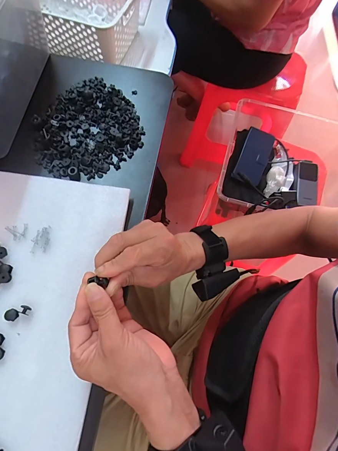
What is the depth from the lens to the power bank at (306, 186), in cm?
68.3
